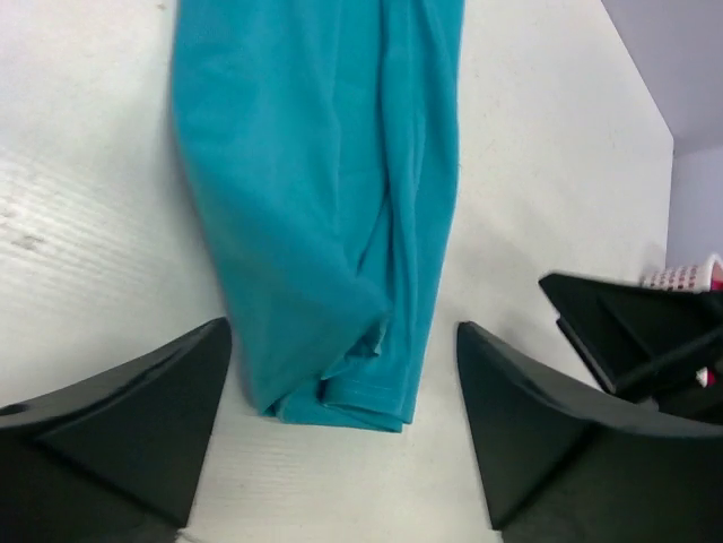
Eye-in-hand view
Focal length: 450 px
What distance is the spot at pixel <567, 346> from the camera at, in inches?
19.1 in
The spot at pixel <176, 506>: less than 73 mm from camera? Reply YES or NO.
NO
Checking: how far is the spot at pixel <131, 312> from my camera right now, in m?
0.202 m
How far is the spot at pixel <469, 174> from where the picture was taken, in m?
0.374 m
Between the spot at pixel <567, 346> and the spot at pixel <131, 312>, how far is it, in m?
0.441 m
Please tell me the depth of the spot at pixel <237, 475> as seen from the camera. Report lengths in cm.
23.4 cm
